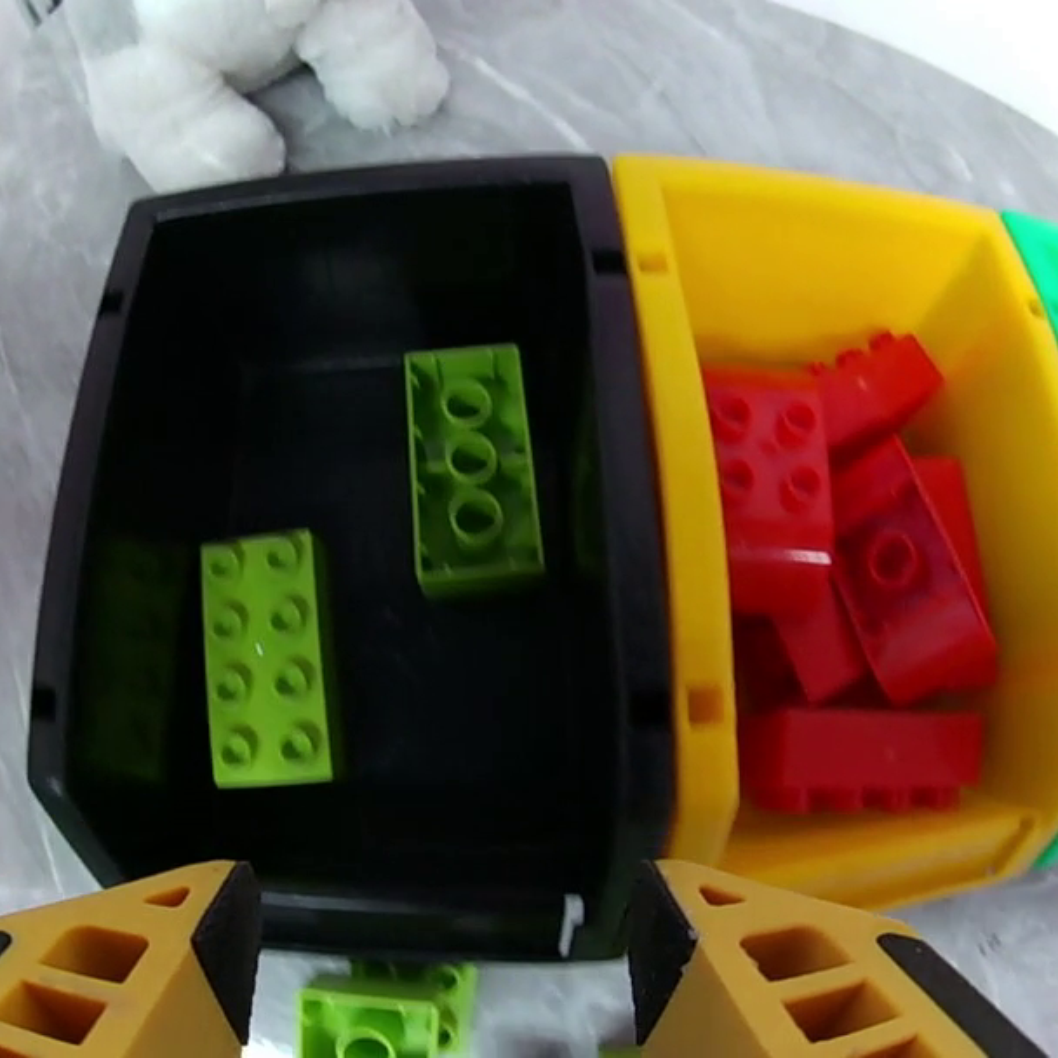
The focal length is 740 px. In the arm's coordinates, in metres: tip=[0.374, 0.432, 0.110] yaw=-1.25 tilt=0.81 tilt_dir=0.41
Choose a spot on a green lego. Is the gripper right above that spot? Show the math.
Green lego: at (374, 1017)
Going straight down, the gripper lands at: (479, 843)
Error right in the picture ≈ -0.021 m
Error up in the picture ≈ -0.039 m
Picture right, in the arm's axes = (cos(yaw), sin(yaw)) = (cos(-1.25), sin(-1.25)) = (0.315, -0.949)
Picture up, in the arm's axes = (-sin(yaw), cos(yaw)) = (0.949, 0.315)
Move = error right · picture right + error up · picture up = -0.021 · (0.315, -0.949) + (-0.039) · (0.949, 0.315) = (-0.044, 0.008) m
New position = tip + move = (0.374, 0.432) + (-0.044, 0.008) = (0.330, 0.440) m
Length of the move = √((-0.044)² + 0.008²) = 0.045 m
Lined up (within 0.02 m)? 0.045 ≥ 0.02, so no
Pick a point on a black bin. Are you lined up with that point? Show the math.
Black bin: at (79, 522)
Going straight down, the gripper lands at: (479, 843)
Error right in the picture ≈ -0.076 m
Error up in the picture ≈ 0.063 m
Picture right, in the arm's axes = (cos(yaw), sin(yaw)) = (cos(-1.25), sin(-1.25)) = (0.315, -0.949)
Picture up, in the arm's axes = (-sin(yaw), cos(yaw)) = (0.949, 0.315)
Move = error right · picture right + error up · picture up = -0.076 · (0.315, -0.949) + 0.063 · (0.949, 0.315) = (0.036, 0.092) m
New position = tip + move = (0.374, 0.432) + (0.036, 0.092) = (0.410, 0.524) m
Length of the move = √(0.036² + 0.092²) = 0.099 m
Lined up (within 0.02 m)? 0.099 ≥ 0.02, so no
